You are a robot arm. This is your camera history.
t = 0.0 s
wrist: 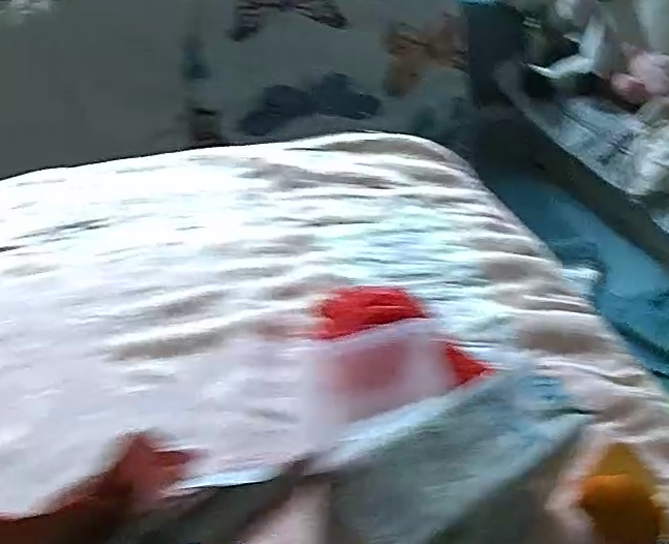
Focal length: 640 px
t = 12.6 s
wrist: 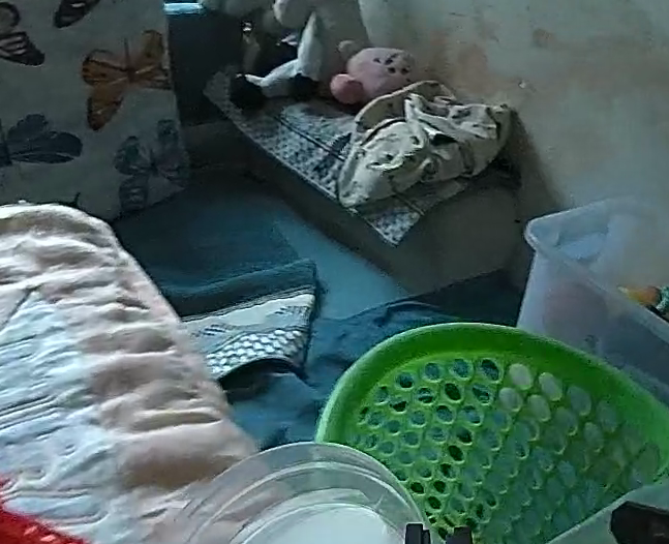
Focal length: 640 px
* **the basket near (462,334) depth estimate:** 16 in.
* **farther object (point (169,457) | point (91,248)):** Point (91,248).
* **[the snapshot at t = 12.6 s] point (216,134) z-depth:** 52 in.
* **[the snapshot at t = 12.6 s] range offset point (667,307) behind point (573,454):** 11 in.
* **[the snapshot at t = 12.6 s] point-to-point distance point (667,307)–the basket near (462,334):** 18 in.
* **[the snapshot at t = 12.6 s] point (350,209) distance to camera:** 42 in.
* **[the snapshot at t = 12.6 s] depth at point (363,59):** 46 in.
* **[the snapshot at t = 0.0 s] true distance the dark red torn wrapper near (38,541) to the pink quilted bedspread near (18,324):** 9 in.
